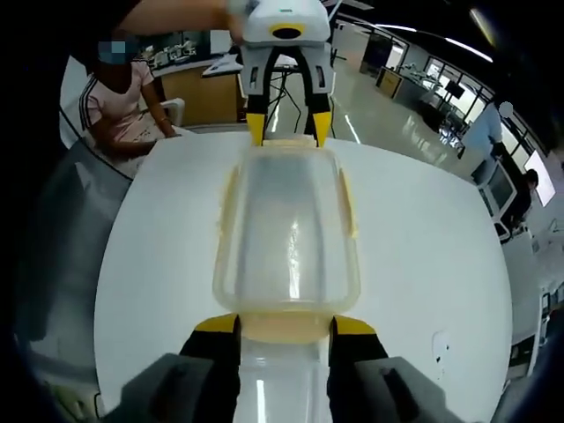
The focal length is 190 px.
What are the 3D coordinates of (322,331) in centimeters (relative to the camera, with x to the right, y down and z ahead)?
(2.4, 6.7, 10.1)

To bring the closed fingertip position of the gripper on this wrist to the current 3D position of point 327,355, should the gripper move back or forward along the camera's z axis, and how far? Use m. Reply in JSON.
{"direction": "forward", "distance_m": 0.060}

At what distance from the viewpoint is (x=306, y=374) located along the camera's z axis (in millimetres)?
173

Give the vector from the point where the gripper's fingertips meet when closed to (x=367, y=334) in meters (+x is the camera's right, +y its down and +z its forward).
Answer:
(0.032, 0.001, -0.051)

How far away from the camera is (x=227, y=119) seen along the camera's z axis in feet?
5.224

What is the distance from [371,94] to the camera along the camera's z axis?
2.603 m

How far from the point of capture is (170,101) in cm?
67.0

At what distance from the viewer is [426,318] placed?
213 millimetres

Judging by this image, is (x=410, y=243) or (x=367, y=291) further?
(x=410, y=243)

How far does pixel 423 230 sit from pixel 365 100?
10.262 feet

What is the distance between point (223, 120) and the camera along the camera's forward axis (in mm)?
1589

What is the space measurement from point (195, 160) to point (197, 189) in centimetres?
8.0

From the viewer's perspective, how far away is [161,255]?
0.745 ft

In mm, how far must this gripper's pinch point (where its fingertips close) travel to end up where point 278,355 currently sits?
118

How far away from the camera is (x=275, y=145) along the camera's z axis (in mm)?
188

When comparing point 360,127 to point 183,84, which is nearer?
point 183,84

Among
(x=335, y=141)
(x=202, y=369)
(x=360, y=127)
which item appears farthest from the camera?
(x=360, y=127)

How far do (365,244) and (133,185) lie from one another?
446 mm

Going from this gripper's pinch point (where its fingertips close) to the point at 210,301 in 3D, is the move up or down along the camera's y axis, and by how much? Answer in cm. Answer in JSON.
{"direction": "down", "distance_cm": 4.1}

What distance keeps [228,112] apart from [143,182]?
5.369 ft

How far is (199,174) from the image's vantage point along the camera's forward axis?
30.5 centimetres

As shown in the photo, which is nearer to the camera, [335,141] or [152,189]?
[152,189]

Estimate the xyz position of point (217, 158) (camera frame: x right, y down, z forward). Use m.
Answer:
(-0.130, -0.131, 0.330)

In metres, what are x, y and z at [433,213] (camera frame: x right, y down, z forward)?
(0.345, -0.027, 0.327)

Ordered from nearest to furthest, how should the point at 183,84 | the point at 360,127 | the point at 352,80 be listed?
the point at 183,84 → the point at 360,127 → the point at 352,80

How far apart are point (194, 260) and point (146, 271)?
0.082 m

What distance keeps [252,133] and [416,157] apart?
7.638 ft
